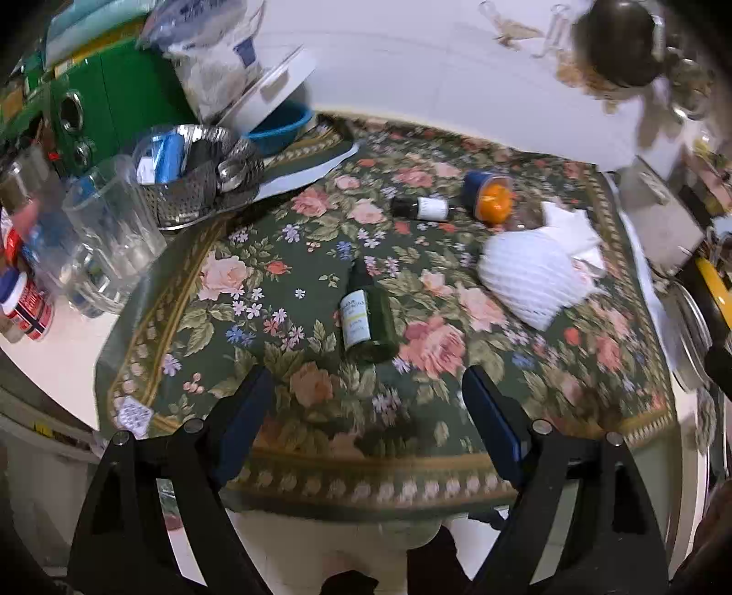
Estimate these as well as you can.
At which pixel can you see a metal strainer, and how far away, in millimetres?
<192, 183>, 221 mm
Give the pixel coordinates of a floral cloth.
<284, 275>
For this image, determine the depth of the spot at pixel <319, 340>. (Unit: millimetres)
228 mm.
Tell me how far into the scene the dark green bottle sits, measured from the camera. (Unit: millimetres)
215 mm.
